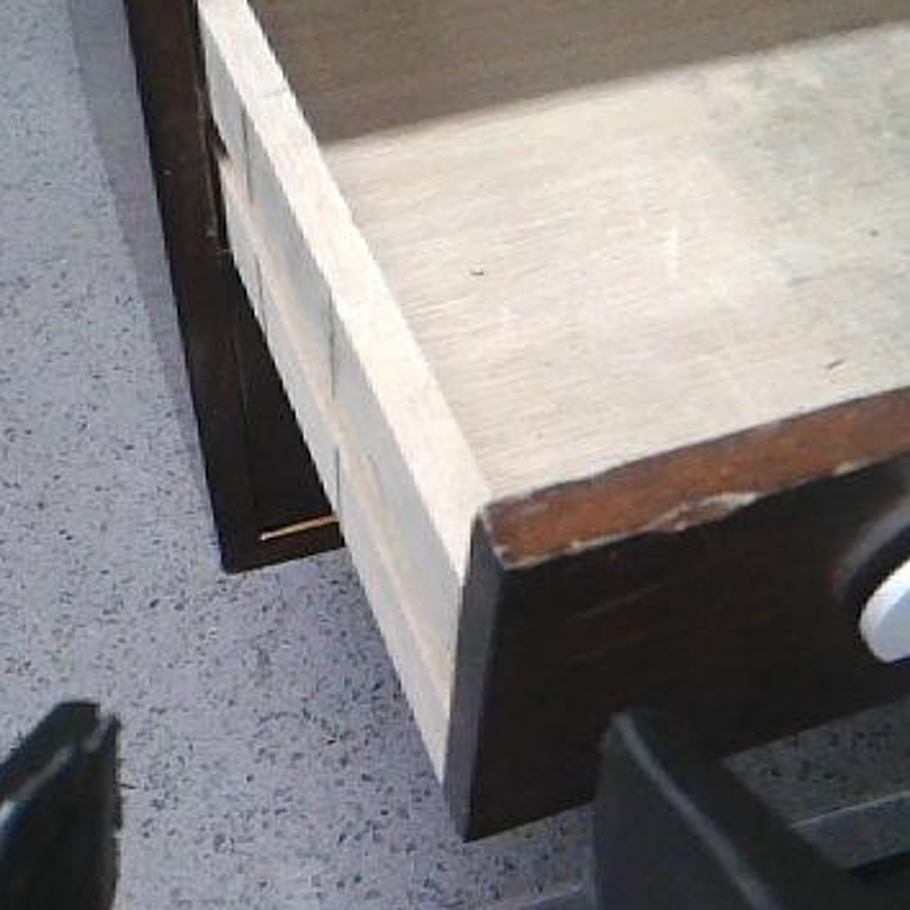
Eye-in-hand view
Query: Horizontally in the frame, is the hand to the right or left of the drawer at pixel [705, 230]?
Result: left
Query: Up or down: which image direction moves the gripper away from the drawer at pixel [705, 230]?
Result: down
